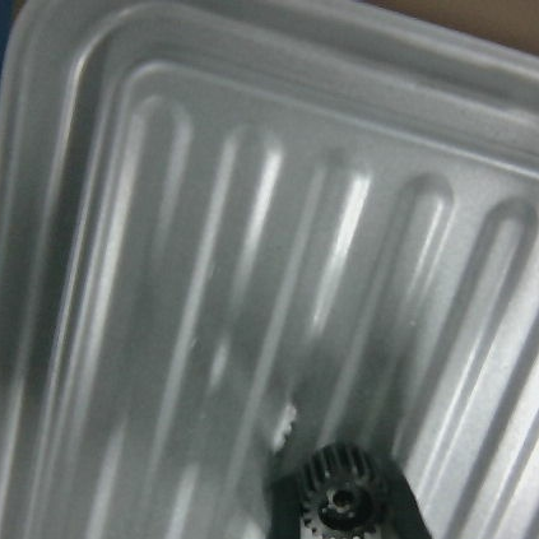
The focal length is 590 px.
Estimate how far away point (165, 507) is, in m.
0.152
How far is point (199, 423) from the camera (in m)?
0.146
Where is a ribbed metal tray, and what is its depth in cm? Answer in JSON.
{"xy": [375, 228], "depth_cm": 13.3}
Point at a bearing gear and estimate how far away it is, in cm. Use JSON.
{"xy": [343, 491], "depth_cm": 14.4}
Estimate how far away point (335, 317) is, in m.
0.139
